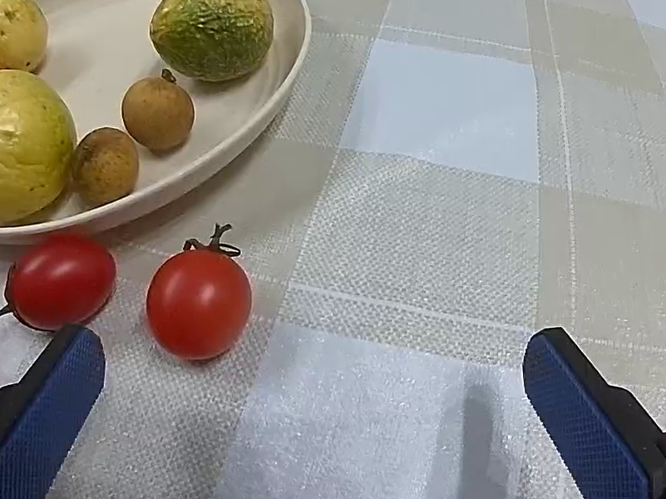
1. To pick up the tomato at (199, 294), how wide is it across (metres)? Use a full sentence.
The width across the tomato at (199, 294) works out to 0.03 m.
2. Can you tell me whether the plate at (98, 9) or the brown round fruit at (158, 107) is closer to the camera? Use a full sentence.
Checking the plate at (98, 9) against the brown round fruit at (158, 107), the one with less depth is the brown round fruit.
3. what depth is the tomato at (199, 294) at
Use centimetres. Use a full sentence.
From where the picture was taken, the tomato at (199, 294) is about 13 cm away.
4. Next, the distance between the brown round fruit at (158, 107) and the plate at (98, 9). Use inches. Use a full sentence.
From the brown round fruit at (158, 107) to the plate at (98, 9) it is 6 in.
